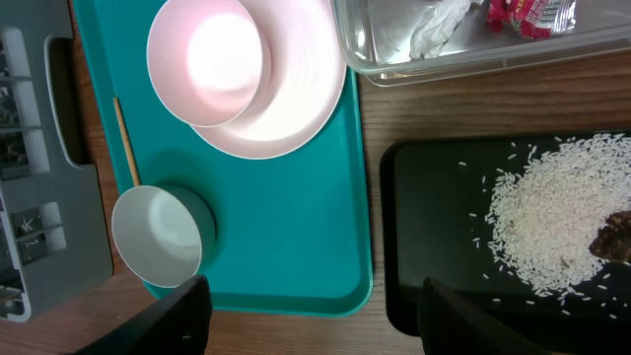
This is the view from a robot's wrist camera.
In the direction the gripper is pointing, how far off is the rice near (553, 203)? Reply in plain English.
16.7 cm in the pointing direction.
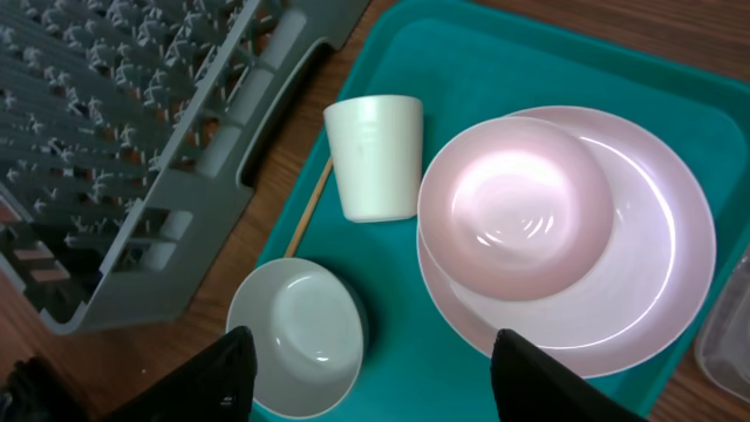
In the direction the gripper is pointing, how far off is the teal tray near (454, 53)? Reply in plain English.
27.0 cm in the pointing direction.
